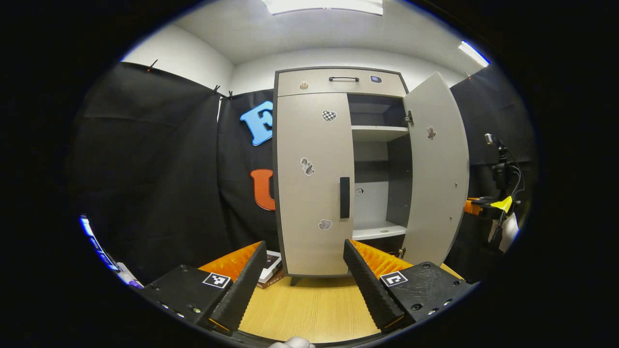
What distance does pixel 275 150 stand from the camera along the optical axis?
474mm

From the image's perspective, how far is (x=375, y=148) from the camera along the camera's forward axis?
699 millimetres

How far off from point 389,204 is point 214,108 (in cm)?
126.1

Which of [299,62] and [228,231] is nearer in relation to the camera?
[228,231]

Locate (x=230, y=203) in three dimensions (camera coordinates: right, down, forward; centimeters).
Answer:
(-51.0, 20.3, 92.3)

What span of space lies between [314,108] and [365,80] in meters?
0.248

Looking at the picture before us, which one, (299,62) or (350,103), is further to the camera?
(299,62)

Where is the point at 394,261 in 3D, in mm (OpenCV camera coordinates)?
(66, 74, 88)

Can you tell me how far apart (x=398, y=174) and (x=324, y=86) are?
1.606 feet

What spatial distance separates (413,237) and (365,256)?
1.537 ft

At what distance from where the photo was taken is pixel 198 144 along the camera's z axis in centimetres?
73.8

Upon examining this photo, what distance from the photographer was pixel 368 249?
0.119m

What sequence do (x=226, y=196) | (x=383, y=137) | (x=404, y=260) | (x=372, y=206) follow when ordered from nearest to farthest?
(x=404, y=260)
(x=383, y=137)
(x=372, y=206)
(x=226, y=196)

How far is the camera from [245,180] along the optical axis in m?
0.926

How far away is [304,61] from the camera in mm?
1246

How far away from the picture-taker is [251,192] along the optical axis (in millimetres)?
929

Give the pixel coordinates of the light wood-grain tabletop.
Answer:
(309, 304)

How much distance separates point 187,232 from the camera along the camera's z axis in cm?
61.7
